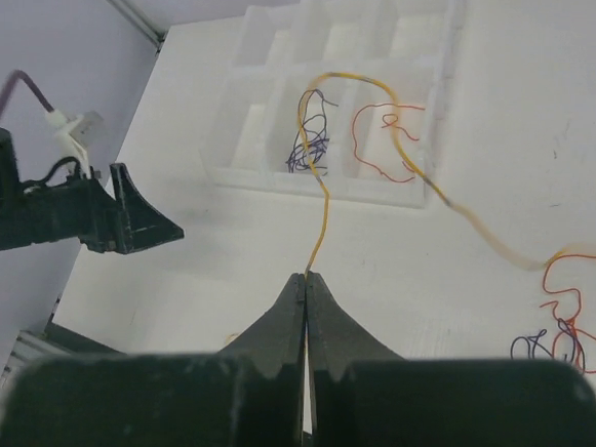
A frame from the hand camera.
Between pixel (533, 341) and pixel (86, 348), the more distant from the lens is pixel (86, 348).
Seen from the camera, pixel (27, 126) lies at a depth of 78 centimeters.
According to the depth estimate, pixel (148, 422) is 3 centimeters from the camera.
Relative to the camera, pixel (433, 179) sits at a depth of 54 centimeters.
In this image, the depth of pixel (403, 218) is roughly 54 centimeters.
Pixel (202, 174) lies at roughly 74 centimeters from the camera.
